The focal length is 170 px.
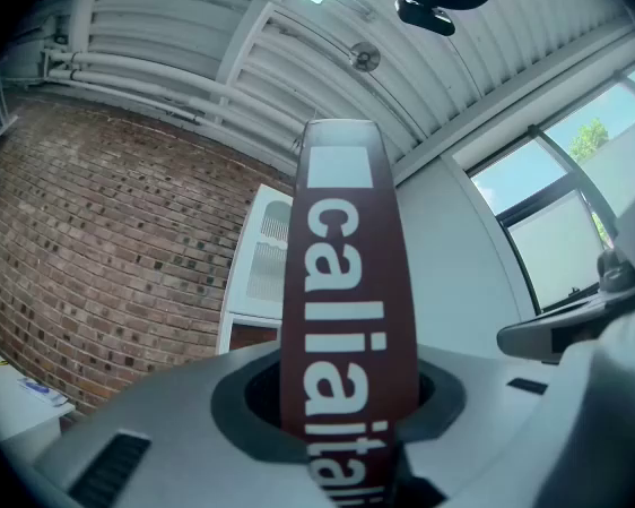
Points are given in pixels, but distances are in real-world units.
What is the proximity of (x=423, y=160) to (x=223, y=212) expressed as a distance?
5.930 feet

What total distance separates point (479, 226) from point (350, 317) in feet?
4.833

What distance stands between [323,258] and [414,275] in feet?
4.826

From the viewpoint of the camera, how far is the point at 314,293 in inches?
2.55

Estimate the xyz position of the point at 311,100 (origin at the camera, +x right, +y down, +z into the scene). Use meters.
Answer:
(-0.082, -1.344, 1.189)

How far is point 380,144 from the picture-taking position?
0.298ft

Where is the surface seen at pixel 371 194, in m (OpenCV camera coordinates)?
(0.026, -0.030, 0.079)

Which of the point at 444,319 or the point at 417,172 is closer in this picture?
the point at 444,319

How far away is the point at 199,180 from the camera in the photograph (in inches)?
38.86

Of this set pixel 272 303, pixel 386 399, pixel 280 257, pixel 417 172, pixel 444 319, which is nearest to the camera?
pixel 386 399

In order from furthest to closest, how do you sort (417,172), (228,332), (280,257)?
(417,172), (280,257), (228,332)

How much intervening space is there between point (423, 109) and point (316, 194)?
1.943m

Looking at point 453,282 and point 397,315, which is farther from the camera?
point 453,282

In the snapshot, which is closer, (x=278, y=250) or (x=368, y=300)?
(x=368, y=300)

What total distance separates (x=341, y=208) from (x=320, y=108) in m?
1.730

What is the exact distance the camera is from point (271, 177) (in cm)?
137.7

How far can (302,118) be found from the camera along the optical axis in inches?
50.48

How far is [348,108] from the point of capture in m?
1.242

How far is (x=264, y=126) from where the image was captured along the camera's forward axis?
1.140 metres

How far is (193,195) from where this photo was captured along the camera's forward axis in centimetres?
93.2

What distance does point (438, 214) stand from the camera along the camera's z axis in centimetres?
123.1

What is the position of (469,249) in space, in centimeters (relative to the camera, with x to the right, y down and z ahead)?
(110.2, -2.9, 97.0)

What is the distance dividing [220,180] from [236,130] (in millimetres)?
477
